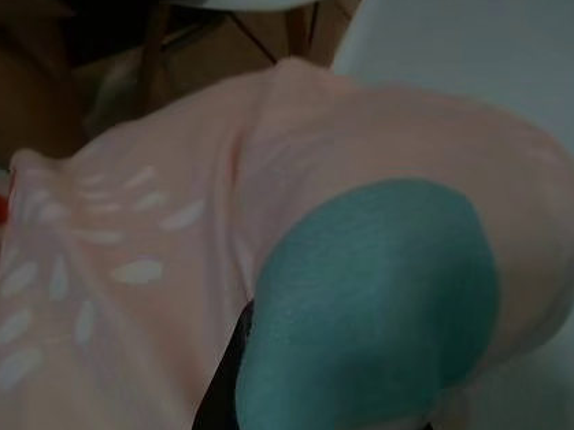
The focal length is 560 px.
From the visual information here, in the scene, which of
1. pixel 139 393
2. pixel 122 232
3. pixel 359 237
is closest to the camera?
pixel 359 237

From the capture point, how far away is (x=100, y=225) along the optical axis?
175mm

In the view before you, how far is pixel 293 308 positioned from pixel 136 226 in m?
0.114

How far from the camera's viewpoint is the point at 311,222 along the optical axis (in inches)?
2.63

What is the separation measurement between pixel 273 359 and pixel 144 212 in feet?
0.387

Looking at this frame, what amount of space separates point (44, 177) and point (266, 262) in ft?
0.572

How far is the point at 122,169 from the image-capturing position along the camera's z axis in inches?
7.85

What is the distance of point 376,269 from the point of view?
61 millimetres

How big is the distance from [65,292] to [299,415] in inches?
4.51

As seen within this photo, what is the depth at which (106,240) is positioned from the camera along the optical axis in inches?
6.54

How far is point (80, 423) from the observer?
0.120 m

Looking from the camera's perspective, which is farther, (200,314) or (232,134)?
(232,134)

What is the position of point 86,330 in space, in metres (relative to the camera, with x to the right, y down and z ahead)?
(-0.051, 0.029, 0.137)

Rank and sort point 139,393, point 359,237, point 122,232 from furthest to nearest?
1. point 122,232
2. point 139,393
3. point 359,237

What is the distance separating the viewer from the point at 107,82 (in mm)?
1042

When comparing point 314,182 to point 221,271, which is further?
point 221,271

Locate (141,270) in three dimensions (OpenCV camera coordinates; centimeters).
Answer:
(-3.9, 1.5, 14.9)

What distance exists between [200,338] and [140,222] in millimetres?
55

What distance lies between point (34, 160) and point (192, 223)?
12.0 cm

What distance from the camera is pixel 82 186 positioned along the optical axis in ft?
0.675

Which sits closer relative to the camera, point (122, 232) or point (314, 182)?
point (314, 182)

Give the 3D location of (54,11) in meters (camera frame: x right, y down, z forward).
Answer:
(-0.244, -0.214, 0.572)

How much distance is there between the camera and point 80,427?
0.391ft
